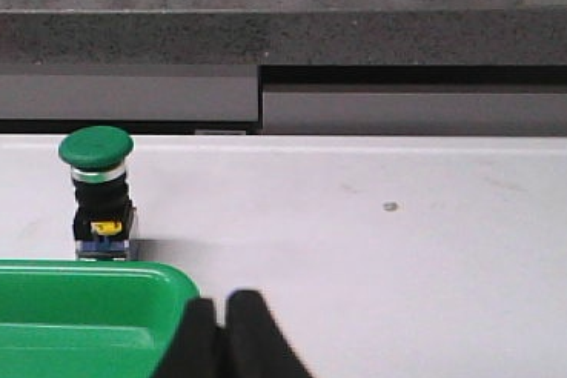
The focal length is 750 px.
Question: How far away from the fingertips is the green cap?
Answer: 0.282 meters

